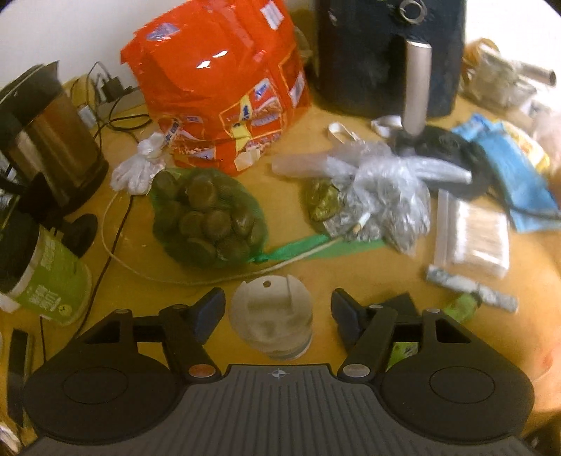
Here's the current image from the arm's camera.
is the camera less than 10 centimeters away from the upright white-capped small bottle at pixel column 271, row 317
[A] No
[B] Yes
A
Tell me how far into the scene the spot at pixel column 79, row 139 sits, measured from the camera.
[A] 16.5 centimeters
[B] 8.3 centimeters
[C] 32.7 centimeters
C
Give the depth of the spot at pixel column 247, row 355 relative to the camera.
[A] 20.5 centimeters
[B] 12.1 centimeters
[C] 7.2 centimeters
A
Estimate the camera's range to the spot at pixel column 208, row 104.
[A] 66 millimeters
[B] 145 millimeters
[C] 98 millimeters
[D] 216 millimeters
D
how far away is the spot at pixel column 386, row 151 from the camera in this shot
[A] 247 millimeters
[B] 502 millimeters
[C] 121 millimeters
A
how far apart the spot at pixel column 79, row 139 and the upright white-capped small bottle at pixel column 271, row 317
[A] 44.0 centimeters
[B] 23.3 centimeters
A
